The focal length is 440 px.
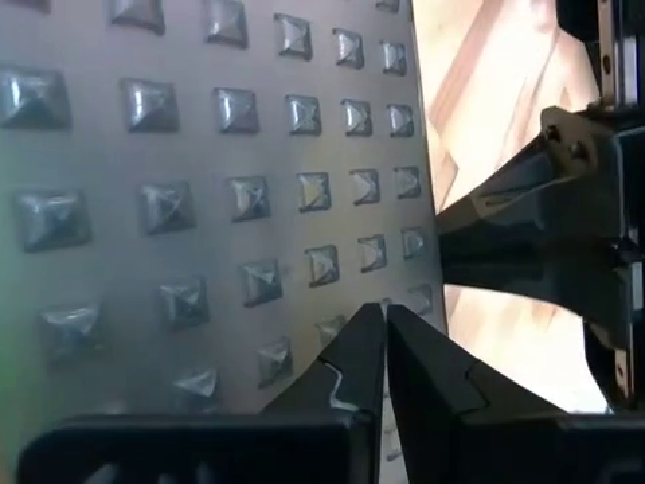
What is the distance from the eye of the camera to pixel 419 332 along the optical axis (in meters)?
0.085

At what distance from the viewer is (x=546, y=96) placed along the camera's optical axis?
0.343 m

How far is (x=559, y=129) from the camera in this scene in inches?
5.39

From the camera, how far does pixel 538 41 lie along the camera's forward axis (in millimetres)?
336

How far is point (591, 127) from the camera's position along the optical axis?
4.74 inches

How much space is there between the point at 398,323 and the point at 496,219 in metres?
0.069

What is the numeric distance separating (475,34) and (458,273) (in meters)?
0.181

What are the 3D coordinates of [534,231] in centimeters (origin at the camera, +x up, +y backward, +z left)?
(0.3, -13.7, -6.8)

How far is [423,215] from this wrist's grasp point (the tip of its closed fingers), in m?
0.051

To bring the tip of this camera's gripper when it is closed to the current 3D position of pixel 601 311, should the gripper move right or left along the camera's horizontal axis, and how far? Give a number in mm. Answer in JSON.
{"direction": "right", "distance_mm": 77}

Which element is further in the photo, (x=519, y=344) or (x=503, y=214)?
(x=519, y=344)

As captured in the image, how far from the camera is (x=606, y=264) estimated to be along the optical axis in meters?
0.132

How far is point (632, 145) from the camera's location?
0.368 feet

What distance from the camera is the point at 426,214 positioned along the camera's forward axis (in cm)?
14.7

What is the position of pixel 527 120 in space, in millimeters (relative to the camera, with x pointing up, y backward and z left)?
(90, -315, -152)

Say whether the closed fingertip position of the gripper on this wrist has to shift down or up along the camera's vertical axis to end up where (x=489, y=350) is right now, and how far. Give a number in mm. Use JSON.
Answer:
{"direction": "down", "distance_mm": 46}

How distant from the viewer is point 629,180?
116 mm

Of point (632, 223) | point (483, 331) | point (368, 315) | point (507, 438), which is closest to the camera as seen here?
point (507, 438)

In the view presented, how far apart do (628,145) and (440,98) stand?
0.436 ft

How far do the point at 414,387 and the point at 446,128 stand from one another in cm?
19.2

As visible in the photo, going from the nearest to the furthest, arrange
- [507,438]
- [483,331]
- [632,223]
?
1. [507,438]
2. [632,223]
3. [483,331]

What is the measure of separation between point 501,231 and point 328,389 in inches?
3.94

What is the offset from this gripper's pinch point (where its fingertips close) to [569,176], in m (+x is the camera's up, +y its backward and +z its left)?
(0.041, -0.024, -0.061)

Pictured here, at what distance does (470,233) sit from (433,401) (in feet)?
0.299

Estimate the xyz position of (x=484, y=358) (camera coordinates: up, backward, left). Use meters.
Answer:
(-0.070, -0.256, -0.098)

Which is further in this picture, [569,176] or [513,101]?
[513,101]

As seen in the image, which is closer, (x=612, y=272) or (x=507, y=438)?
(x=507, y=438)
